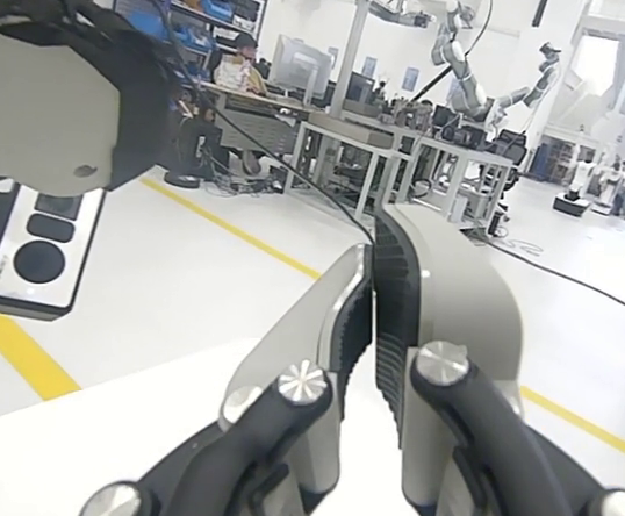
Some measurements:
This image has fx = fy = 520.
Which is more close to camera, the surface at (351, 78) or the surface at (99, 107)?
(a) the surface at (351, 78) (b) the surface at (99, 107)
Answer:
b
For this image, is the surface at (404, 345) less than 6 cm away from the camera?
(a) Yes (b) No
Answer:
b
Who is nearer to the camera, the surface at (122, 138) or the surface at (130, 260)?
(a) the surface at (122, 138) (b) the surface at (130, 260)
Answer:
a
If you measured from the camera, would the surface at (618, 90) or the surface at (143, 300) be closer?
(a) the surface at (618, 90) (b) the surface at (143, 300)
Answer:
b
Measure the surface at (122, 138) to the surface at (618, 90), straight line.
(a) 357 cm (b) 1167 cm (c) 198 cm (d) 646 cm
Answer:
d
